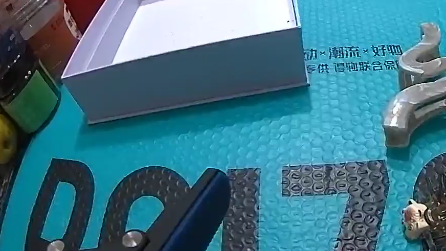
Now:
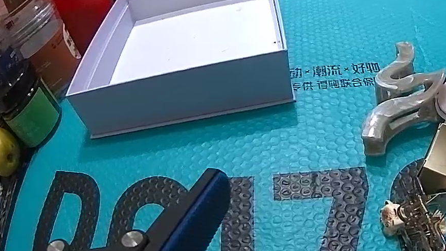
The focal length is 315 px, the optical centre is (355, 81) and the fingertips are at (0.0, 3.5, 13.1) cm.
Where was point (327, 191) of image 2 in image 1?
[342, 187]
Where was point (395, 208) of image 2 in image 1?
[421, 210]
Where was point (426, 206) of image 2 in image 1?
out of view
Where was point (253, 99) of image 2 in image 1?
[263, 82]
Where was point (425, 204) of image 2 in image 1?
out of view
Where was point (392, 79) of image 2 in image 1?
[417, 62]
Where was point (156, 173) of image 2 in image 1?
[154, 162]
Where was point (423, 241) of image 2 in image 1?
out of view
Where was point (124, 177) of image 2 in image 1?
[120, 166]
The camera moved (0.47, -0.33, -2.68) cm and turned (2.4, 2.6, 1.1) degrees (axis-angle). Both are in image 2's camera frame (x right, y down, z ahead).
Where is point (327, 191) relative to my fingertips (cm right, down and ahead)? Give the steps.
Match in image 1: (342, 187)
Lens distortion: too large to triangulate
Depth ≈ 21.9 cm
Right of the camera ≈ -2.1 cm
Down from the camera ≈ 8.1 cm
Offset = (right, down, depth) - fingertips = (-2.1, 8.1, 21.9) - (0.0, 3.5, 13.1) = (-2.1, 4.6, 8.8) cm
Between the fingers? no
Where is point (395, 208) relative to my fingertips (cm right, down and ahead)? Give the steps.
Match in image 1: (421, 210)
Lens distortion: large, but it mostly cancels out here
Without the rotation = (421, 210) rotated by (-2.4, -2.6, -1.1) degrees = (410, 223)
Disparity in x = 410 - 395 = 15 px
Pixels from centre = 410 - 355 = 55 px
Depth = (focal length × move right - pixels from centre × move ahead) / disparity = (315 × 0.47 - 55 × (-2.68)) / 15 = (148.05 - (-147.4)) / 15 = 295.45 / 15 = 19.7 cm
Right of the camera ≈ 2.7 cm
Down from the camera ≈ 8.5 cm
Offset = (right, down, depth) - fingertips = (2.7, 8.5, 19.7) - (0.0, 3.5, 13.1) = (2.7, 5.0, 6.6) cm
Between the fingers? no
